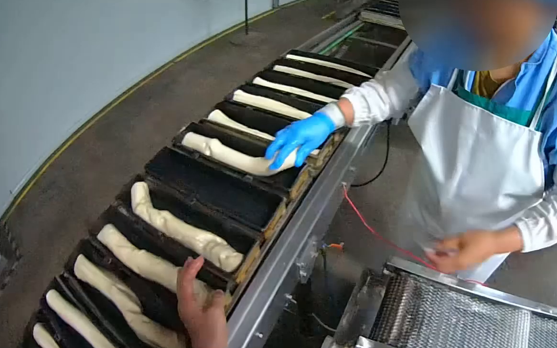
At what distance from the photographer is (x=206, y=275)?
0.514m

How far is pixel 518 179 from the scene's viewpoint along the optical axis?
0.414 metres

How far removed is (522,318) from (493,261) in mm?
293

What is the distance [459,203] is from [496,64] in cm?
30.6

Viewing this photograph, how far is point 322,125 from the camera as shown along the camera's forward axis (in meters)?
0.633

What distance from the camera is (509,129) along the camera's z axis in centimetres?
39.6

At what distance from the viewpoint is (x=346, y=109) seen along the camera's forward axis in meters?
0.658

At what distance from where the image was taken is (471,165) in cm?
47.7

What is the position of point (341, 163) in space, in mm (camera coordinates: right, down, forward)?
(160, -26, 741)

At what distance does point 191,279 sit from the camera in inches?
15.82

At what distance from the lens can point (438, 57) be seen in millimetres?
549

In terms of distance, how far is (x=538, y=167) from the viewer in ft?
1.272

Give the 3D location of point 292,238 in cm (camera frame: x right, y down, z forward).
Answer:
(2.6, 13.3, 59.8)

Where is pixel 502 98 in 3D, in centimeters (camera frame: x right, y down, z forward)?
(38.9, -14.3, 39.9)

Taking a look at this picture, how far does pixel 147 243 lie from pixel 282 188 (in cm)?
32.0

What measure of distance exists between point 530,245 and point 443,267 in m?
0.172

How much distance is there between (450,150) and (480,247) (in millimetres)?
206

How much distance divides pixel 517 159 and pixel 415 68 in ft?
0.950
